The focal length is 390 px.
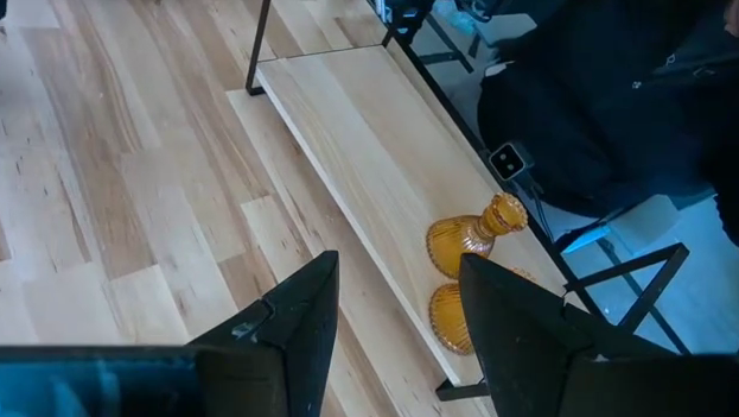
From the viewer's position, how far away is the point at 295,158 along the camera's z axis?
450 millimetres

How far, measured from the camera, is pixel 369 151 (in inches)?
17.31

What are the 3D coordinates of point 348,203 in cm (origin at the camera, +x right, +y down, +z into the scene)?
(-2.2, -0.5, 39.4)

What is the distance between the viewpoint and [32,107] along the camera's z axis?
360 millimetres

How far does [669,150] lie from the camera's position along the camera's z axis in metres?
0.51

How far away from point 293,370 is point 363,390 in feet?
1.07

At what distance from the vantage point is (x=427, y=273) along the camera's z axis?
0.39 metres

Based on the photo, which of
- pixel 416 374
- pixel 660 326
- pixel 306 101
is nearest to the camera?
pixel 416 374

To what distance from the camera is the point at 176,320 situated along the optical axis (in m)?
0.32

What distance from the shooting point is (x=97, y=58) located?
41.2cm

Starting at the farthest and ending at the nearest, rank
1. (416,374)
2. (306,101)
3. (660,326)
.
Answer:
(660,326) → (306,101) → (416,374)

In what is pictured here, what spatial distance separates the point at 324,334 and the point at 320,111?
1.262 ft

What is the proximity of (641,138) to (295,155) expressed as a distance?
463 millimetres

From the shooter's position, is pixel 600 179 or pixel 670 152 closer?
pixel 670 152

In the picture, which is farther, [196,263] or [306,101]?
[306,101]

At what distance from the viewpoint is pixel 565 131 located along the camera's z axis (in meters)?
0.57

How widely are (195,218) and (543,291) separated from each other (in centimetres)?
35.5

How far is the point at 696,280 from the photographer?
2273 mm

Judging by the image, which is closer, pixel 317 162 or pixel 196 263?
pixel 196 263

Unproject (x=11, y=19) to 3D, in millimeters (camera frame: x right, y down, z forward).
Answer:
(-370, -195, 395)

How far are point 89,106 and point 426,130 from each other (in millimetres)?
373

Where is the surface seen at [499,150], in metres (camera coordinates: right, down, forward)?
(0.188, -0.084, 0.556)

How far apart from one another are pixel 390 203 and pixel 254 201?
144 millimetres
